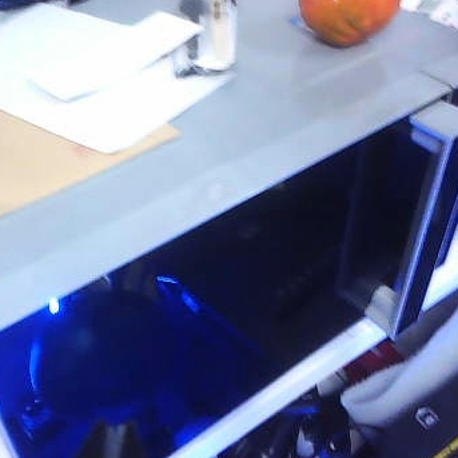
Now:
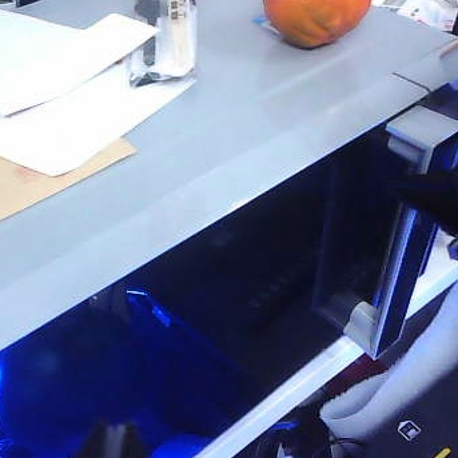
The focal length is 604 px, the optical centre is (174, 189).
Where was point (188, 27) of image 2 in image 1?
[229, 25]
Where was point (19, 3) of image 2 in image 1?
[70, 1]
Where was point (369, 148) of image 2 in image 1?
[394, 139]
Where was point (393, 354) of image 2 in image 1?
[412, 344]
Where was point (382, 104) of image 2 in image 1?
[407, 99]
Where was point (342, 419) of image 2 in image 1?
[361, 405]
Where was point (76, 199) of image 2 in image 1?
[128, 174]
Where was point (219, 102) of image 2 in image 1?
[256, 93]
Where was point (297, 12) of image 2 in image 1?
[330, 13]
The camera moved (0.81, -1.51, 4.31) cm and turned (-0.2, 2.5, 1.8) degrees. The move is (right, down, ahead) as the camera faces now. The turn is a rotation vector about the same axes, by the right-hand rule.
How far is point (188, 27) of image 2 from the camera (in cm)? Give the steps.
Same point in image 1: (229, 25)
Lens distortion: small
With the camera's turn undone = (229, 25) rotated by (0.2, -2.5, -1.8) degrees = (197, 22)
Parallax in x = 197 - 188 = 9 px, too small to triangulate
Estimated depth: about 46.6 cm
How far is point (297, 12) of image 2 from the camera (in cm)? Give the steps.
Same point in image 1: (330, 13)
Lens distortion: small
With the camera's turn undone = (330, 13) rotated by (0.2, -2.5, -1.8) degrees = (297, 8)
Parallax in y = 8 - 12 = -4 px, too small to triangulate
Estimated depth: about 41.4 cm
